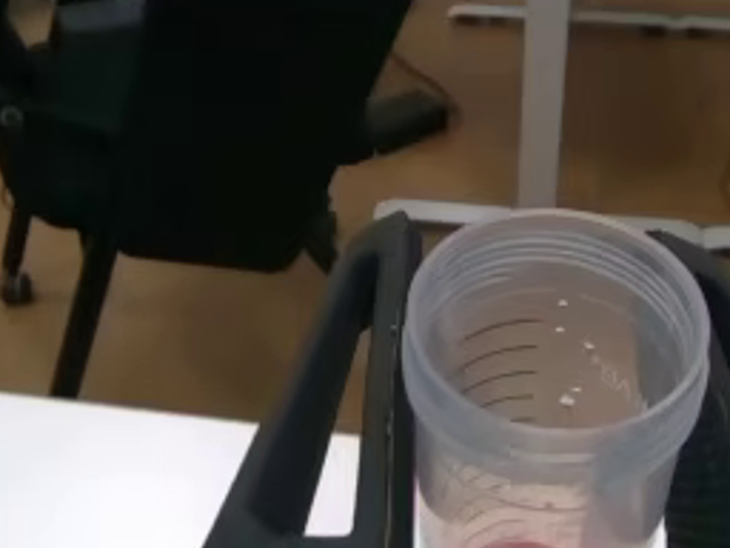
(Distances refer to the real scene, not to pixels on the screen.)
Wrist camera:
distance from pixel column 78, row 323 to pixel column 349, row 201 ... 2.7 feet.
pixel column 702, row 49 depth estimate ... 7.3 feet.
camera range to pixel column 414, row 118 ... 6.3 feet.
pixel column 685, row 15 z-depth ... 7.9 feet.
